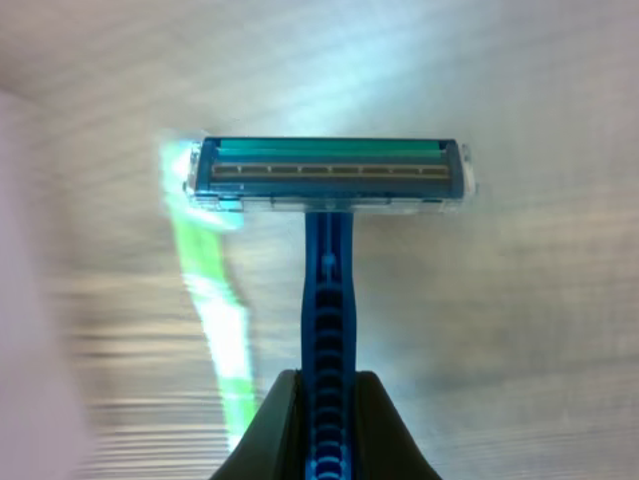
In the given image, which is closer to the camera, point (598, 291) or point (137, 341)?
point (598, 291)

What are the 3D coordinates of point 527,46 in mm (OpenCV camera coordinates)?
(87, -81, 179)

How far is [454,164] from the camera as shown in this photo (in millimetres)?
77

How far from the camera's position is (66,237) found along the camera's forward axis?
8.68 inches

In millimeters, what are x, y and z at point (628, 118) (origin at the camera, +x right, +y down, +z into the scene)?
(131, -51, 180)

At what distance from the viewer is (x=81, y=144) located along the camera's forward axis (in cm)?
21.1

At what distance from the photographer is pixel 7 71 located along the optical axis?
0.681 feet

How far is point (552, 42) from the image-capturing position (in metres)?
0.18

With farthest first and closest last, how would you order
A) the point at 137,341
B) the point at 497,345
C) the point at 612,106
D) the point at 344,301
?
the point at 137,341 > the point at 497,345 > the point at 612,106 > the point at 344,301

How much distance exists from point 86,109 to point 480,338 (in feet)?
0.71

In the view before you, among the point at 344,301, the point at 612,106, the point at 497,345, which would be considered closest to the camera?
the point at 344,301

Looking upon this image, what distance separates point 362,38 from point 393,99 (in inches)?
1.15

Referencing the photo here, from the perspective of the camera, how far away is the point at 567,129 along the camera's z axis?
0.18 metres

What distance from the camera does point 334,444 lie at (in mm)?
78

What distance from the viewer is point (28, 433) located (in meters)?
0.25

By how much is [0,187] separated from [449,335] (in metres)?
0.23

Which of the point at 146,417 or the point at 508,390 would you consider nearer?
the point at 508,390

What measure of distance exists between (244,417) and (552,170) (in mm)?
192

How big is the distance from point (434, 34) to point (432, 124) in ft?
0.12

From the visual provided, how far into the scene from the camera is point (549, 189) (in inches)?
7.44

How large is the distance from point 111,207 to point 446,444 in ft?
0.67

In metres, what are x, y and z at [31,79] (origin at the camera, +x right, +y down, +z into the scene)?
(-0.137, -0.076, 0.207)

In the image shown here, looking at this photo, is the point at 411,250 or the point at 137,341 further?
the point at 137,341
